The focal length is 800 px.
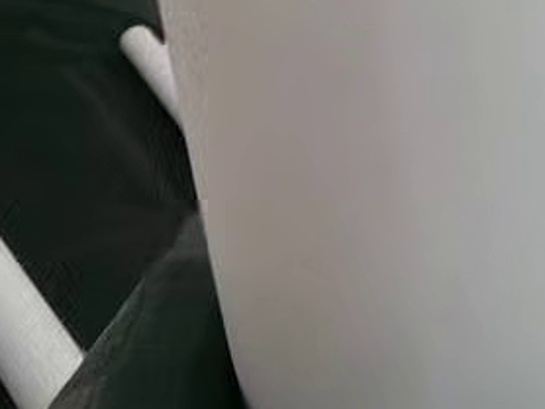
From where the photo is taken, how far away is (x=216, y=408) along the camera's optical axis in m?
0.062

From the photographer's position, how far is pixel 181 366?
0.064 metres

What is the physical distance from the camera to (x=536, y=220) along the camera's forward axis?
0.054 metres

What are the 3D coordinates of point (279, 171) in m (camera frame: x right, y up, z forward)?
(0.001, 0.002, 0.057)

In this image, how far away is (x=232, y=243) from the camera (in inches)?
2.44

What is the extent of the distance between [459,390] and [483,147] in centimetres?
1.7

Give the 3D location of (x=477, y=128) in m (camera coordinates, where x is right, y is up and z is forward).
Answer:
(0.014, 0.005, 0.052)

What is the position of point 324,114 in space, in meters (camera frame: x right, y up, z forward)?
(0.004, 0.006, 0.054)

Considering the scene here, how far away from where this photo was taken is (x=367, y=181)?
5.4 cm

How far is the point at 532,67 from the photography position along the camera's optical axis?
0.171 ft

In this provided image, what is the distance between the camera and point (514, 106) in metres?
0.052

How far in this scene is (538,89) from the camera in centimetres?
5.2

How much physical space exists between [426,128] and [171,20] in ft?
0.068

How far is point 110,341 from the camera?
0.070 metres
